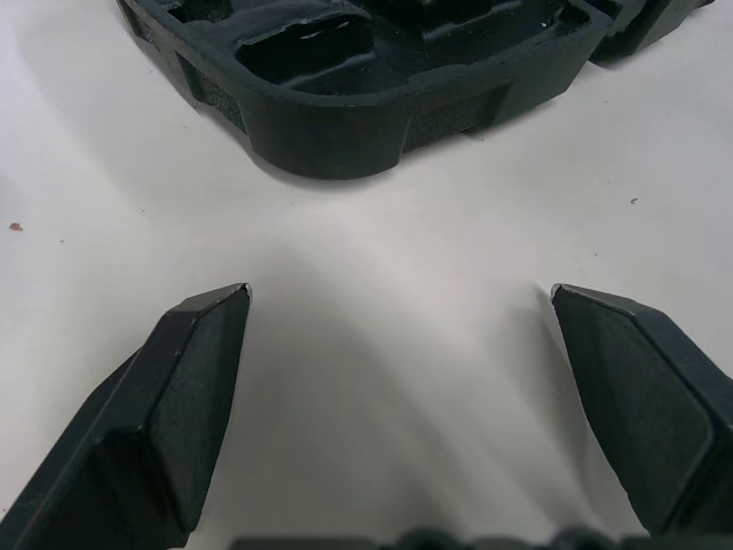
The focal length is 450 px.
1. the depth at the spot at (173, 346) (millimetres)? Roughly is fine. Leave out the unit.
69
2. Is the spot at (270, 240) more distant from the camera than 54 mm? Return a boolean.
True
3. What's the depth of the spot at (548, 17) in this frame (millimetres)? Roughly is fine. Leave out the unit.
149
4. What depth does the camera see the spot at (482, 108) at (millimetres)? Roughly is fine. Leave out the unit.
127
5. Check: the spot at (312, 414) nearer than 60 mm to camera? Return a boolean.
False
6. Please determine how far apart the spot at (655, 470) and the spot at (548, 17) are. Give it in millimetres. Roughly is fine. Leave out the unit.
142
7. how far apart the spot at (270, 240) and the spot at (312, 414)
Give it in millimetres. Roughly is fine. Leave out the unit.
46
